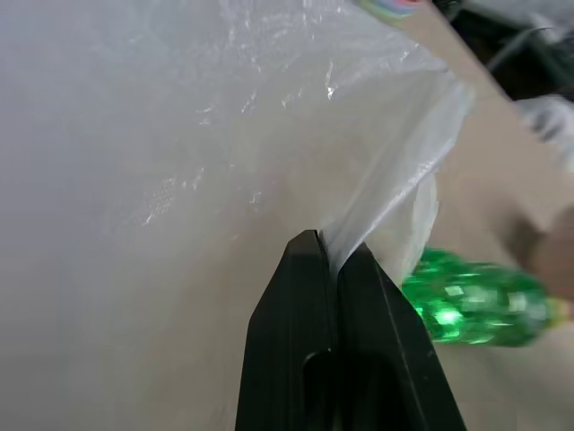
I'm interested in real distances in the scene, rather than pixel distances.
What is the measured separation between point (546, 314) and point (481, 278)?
0.06 metres

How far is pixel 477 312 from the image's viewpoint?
22.5 cm

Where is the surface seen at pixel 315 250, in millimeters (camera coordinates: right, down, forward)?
(6, 7, 76)

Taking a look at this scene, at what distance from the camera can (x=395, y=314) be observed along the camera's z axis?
6.3 cm

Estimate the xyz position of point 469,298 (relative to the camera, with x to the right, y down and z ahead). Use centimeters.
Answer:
(11.6, 5.3, 22.5)

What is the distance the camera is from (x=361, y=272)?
7.0cm

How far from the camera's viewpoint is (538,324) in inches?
9.67

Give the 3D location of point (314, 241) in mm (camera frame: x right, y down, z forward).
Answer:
(6, 6, 80)

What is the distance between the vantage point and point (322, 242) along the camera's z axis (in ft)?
0.27

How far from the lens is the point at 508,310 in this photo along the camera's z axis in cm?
23.5

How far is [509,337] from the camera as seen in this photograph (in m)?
0.24

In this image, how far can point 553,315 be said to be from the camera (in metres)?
0.26

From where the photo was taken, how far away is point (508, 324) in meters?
0.23
